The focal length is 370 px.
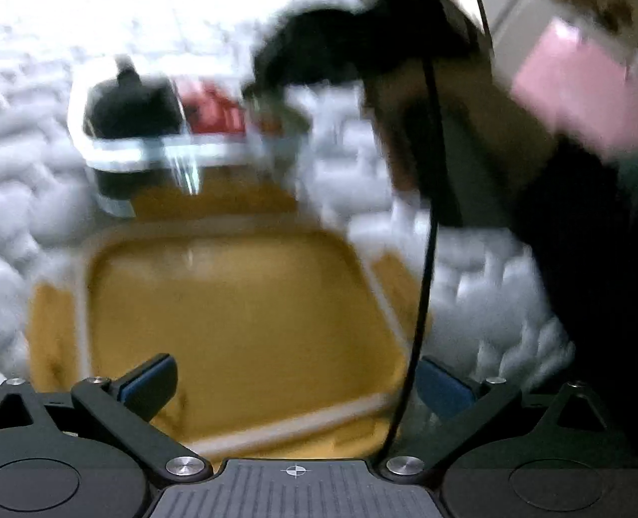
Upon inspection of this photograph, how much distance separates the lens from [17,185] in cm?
19.8

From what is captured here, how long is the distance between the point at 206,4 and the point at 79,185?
1.840 feet

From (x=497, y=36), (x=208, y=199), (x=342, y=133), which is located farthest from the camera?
(x=497, y=36)

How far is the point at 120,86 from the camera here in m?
0.204

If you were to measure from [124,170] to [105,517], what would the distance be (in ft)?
0.691

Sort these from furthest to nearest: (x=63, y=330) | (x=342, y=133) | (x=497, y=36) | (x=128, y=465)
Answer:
1. (x=497, y=36)
2. (x=342, y=133)
3. (x=63, y=330)
4. (x=128, y=465)

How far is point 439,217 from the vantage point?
187 mm

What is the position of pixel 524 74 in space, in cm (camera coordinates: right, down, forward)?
(44.7, -39.5, 64.7)

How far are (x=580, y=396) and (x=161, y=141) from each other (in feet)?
0.780

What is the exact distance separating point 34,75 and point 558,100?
844 mm

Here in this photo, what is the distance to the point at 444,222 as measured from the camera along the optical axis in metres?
0.185

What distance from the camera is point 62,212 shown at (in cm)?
20.0

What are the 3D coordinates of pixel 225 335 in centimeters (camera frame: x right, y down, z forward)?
(-4.9, 4.0, 18.9)

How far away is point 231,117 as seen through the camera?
252 millimetres

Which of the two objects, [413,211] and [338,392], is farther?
[413,211]

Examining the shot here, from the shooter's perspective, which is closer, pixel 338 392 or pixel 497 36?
pixel 338 392

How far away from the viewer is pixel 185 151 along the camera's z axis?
0.196 m

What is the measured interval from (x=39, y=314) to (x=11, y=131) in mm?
206

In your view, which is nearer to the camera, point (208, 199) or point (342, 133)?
point (208, 199)

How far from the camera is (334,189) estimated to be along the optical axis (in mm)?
305

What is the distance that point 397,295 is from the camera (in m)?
0.242

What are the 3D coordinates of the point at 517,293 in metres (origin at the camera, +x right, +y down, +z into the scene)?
(0.180, 0.030, 0.304)

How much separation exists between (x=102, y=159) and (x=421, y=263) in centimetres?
23.1
